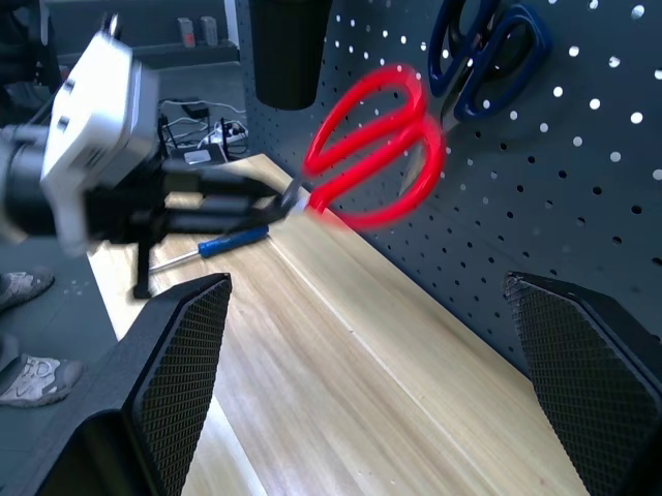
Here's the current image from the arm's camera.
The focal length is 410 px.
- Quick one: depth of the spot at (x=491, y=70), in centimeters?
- 26 cm or so.
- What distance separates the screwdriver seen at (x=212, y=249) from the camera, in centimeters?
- The camera is 48 cm from the screwdriver seen at (x=212, y=249).
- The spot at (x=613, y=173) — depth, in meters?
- 0.23 m.
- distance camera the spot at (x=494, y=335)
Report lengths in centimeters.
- The depth is 37 cm.
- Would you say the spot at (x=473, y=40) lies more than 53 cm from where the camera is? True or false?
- false
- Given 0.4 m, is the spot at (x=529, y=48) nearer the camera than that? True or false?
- true
